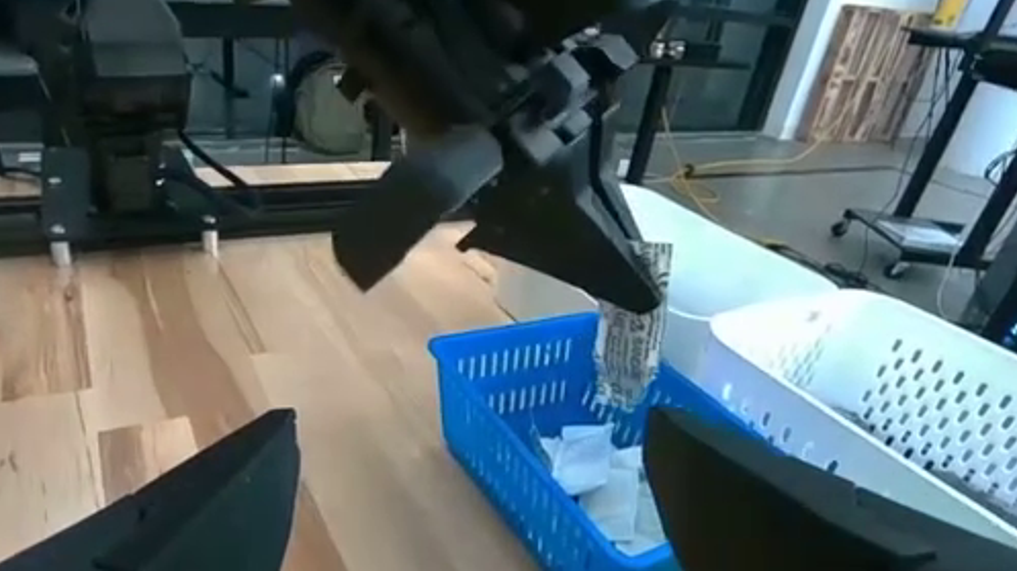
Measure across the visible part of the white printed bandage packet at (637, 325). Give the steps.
True size: about 2.4 cm
Edge pixels: (600, 321), (663, 328)
Apparent size = sqrt((663 - 600)^2 + (328 - 321)^2) = 63 px
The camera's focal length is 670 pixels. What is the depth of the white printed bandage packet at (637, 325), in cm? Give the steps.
Distance = focal length * true size / apparent size = 670 * 2.4 / 63 = 25.5 cm
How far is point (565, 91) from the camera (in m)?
0.23
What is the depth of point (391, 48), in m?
0.23
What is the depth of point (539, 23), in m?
0.22
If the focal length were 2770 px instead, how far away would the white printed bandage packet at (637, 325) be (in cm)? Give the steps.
Distance = focal length * true size / apparent size = 2770 * 2.4 / 63 = 105.5 cm
